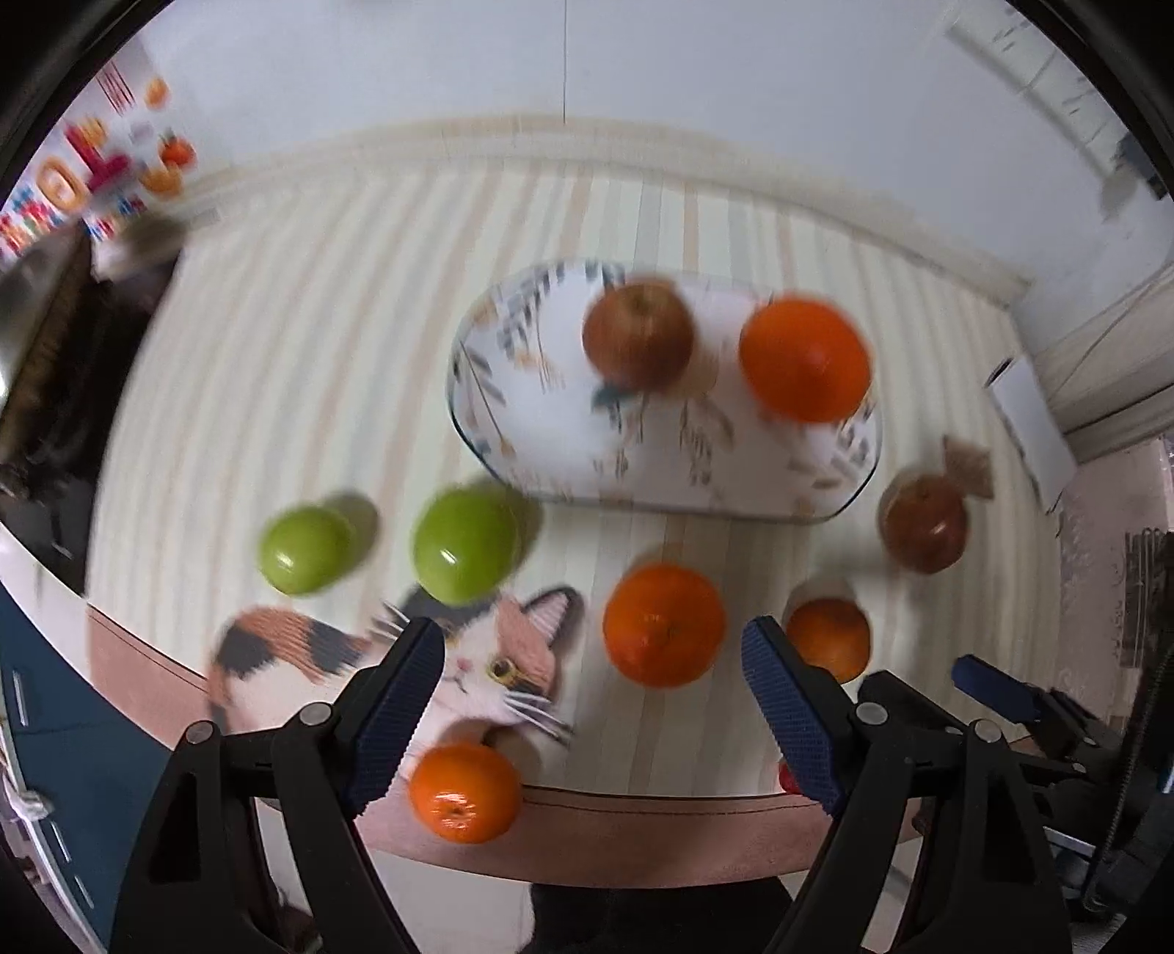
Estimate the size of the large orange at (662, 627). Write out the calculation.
Real size ≈ 6.3 cm
Edges: (642, 684), (684, 568)
Size in the image = √((684 − 642)² + (684 − 568)²) = 123 px
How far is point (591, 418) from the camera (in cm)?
27.1
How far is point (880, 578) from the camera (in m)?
0.266
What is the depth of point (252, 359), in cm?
27.8
